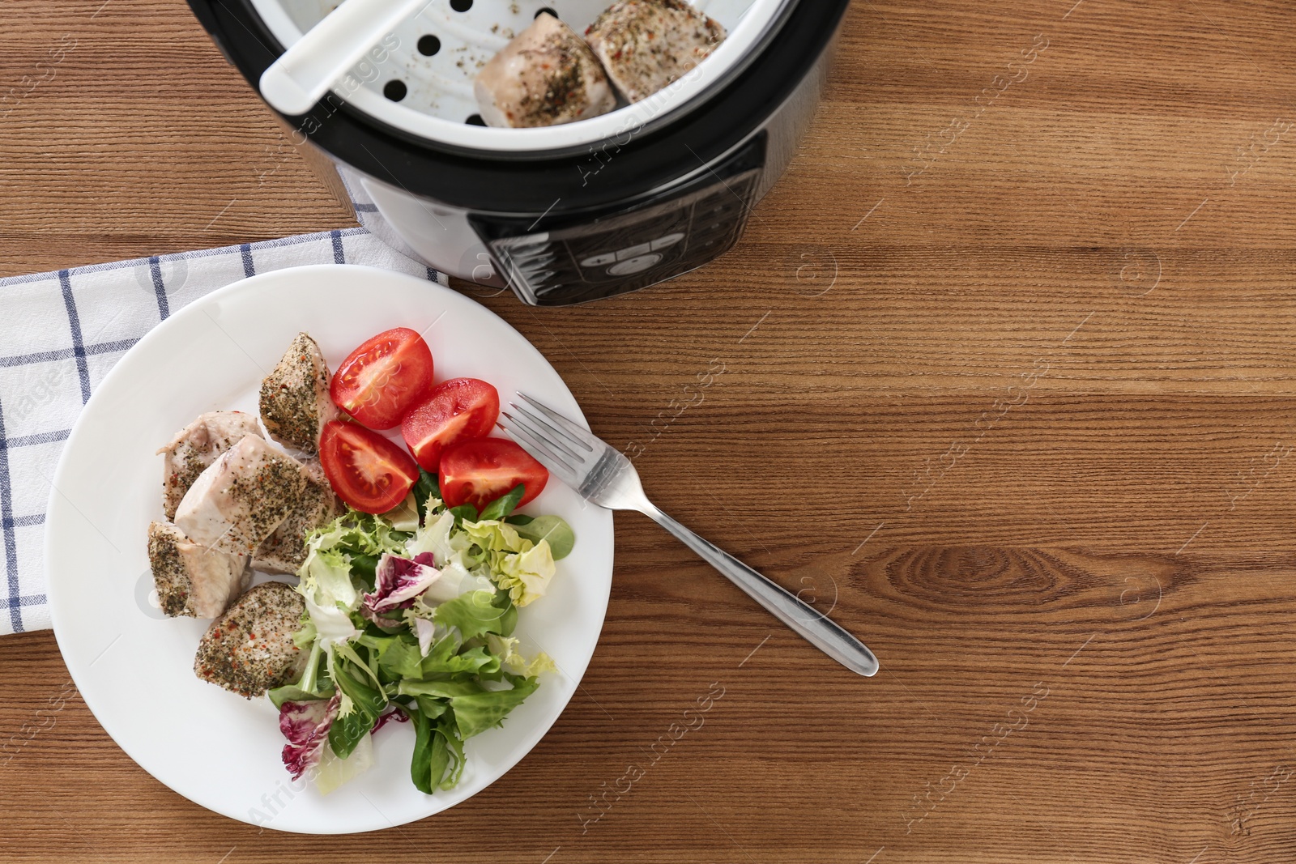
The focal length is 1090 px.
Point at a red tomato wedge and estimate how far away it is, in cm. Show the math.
Location: (384, 378)
Endpoints: (347, 412), (423, 341)
Size in pixels = sqrt((423 - 347)^2 + (412 - 341)^2) = 104 px
Actual size ≈ 5.0 cm
Depth = focal length * actual size / size in pixels = 1090 * 5.0 / 104 = 52.4 cm
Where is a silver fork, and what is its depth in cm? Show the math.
Location: (628, 494)
Endpoints: (509, 406), (875, 673)
Size in pixels = sqrt((875 - 509)^2 + (673 - 406)^2) = 453 px
Actual size ≈ 22.4 cm
Depth = focal length * actual size / size in pixels = 1090 * 22.4 / 453 = 53.9 cm
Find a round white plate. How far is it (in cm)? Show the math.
Location: (162, 647)
Endpoints: (232, 818), (326, 266)
Size in pixels = sqrt((326 - 232)^2 + (818 - 266)^2) = 560 px
Actual size ≈ 27.5 cm
Depth = focal length * actual size / size in pixels = 1090 * 27.5 / 560 = 53.5 cm
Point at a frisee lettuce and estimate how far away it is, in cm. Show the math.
Location: (418, 627)
Endpoints: (317, 783), (518, 487)
Size in pixels = sqrt((518 - 317)^2 + (783 - 487)^2) = 358 px
Actual size ≈ 17.1 cm
Depth = focal length * actual size / size in pixels = 1090 * 17.1 / 358 = 52.1 cm
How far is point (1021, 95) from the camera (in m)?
0.57
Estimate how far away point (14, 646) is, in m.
0.57
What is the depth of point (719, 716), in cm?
58.7
